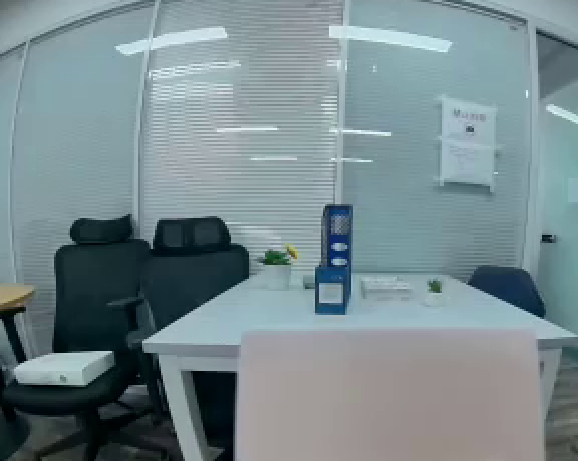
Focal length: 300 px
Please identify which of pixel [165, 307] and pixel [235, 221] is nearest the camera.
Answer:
Pixel [165, 307].
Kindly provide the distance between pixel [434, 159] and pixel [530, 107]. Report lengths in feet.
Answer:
About 2.3 feet.
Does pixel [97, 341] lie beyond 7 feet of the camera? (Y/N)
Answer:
N.
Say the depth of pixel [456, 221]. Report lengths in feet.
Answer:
About 4.8 feet.
